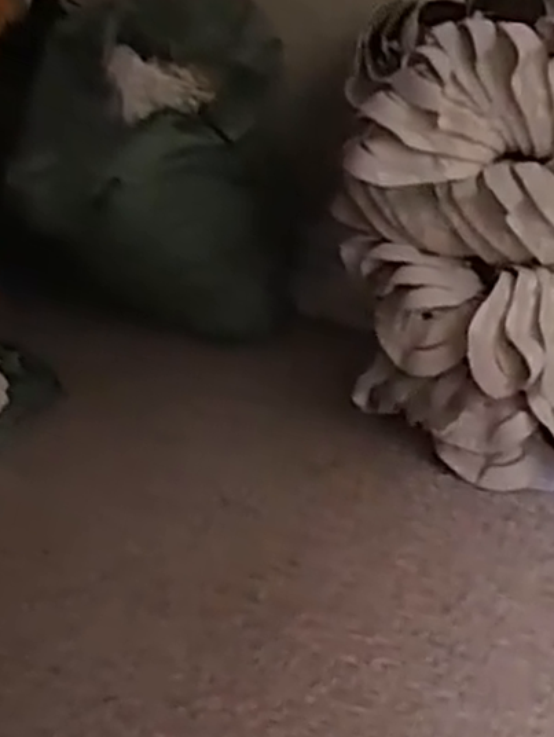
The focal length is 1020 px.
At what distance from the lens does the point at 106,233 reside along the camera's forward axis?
5.804 ft

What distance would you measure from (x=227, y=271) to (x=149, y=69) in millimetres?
363

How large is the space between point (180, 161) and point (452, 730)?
1115 mm

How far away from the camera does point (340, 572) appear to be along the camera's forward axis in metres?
1.32

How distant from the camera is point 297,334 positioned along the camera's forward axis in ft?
6.02

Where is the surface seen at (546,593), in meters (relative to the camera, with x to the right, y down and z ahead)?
(0.340, 0.283, 1.248)

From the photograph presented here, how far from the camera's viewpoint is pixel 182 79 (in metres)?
1.84

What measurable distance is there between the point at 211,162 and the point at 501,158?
60.5 centimetres

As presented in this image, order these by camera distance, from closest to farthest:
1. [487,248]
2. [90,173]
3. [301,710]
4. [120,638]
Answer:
[301,710] < [120,638] < [487,248] < [90,173]

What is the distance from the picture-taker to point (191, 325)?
71.89 inches

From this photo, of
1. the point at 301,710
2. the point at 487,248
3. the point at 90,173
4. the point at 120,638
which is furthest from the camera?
the point at 90,173

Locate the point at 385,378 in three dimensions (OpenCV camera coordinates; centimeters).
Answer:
(16.1, 1.6, 150.7)

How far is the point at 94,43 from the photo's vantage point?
1787mm

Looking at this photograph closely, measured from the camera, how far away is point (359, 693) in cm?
112.5

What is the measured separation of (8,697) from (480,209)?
89.7 cm

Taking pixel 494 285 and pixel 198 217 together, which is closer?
pixel 494 285

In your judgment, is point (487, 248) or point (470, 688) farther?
point (487, 248)

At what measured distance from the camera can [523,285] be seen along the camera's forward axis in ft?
4.63

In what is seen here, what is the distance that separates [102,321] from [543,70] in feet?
2.70

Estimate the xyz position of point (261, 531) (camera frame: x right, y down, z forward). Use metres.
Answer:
(-0.022, 0.233, 1.437)

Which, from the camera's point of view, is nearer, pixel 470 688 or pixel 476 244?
pixel 470 688

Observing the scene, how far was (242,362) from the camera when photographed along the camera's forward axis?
69.67 inches

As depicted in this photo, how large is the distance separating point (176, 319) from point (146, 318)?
0.05 meters
